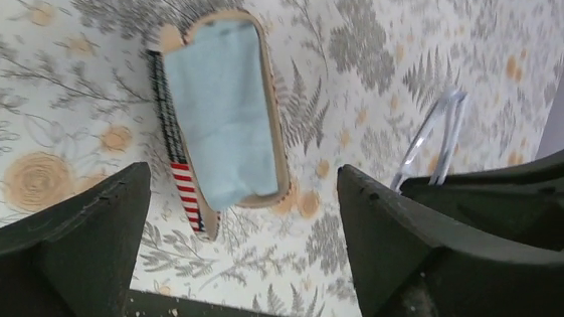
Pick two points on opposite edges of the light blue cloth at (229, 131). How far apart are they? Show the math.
True size ≈ 14.2 cm
Edges: (205, 26), (244, 196)
Size in the image = √((244 − 205)² + (196 − 26)²) = 174 px
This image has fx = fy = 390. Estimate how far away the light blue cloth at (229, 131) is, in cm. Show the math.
Depth = focal length × true size ÷ size in the image = 390 × 14.2 ÷ 174 = 31.8 cm
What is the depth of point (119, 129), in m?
0.276
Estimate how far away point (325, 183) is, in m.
0.415
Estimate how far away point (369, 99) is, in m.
0.440
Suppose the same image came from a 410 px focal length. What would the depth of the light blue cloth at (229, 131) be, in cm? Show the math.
Depth = focal length × true size ÷ size in the image = 410 × 14.2 ÷ 174 = 33.5 cm
